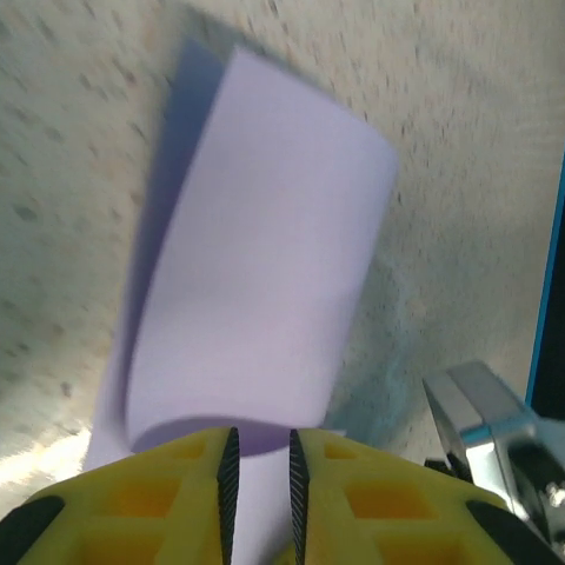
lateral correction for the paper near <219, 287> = Left.
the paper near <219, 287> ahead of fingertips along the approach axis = 2 inches.
